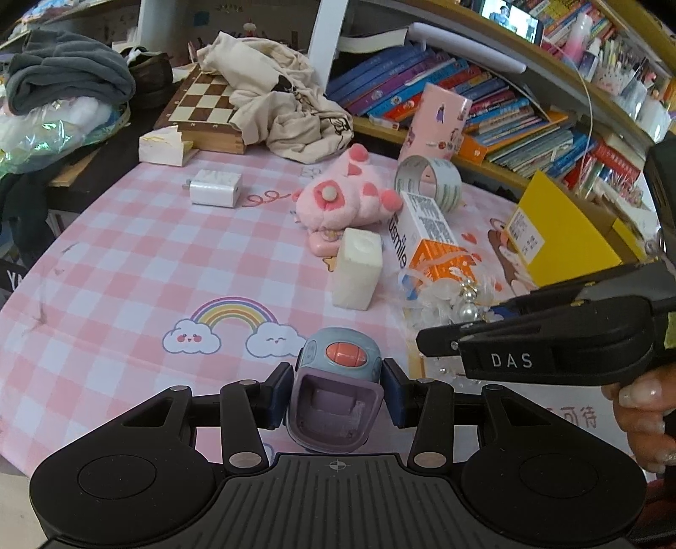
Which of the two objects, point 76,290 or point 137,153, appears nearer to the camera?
point 76,290

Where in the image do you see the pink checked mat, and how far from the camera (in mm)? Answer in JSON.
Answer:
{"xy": [127, 262], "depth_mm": 235}

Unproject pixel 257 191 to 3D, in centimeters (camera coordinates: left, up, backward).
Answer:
(9.9, 12.1, -35.5)

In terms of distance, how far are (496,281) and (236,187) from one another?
315 millimetres

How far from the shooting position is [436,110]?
41.4 centimetres

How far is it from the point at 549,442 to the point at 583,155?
0.815 metres

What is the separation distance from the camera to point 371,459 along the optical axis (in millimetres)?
61

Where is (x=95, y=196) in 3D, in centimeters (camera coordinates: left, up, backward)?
(30.1, 11.8, -29.0)

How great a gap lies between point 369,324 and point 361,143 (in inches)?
17.51

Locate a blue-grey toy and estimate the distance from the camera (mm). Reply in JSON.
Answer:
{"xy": [338, 380], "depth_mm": 114}

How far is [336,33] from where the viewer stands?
38.7cm

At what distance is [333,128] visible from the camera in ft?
1.545

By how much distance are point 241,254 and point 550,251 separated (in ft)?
1.210

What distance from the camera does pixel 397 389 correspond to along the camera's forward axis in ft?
0.345

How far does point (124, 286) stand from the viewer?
21.7 centimetres

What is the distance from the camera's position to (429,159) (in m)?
0.340

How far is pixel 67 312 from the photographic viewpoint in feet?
0.602

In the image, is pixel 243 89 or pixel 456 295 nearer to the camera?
pixel 456 295

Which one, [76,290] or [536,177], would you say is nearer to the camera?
[76,290]
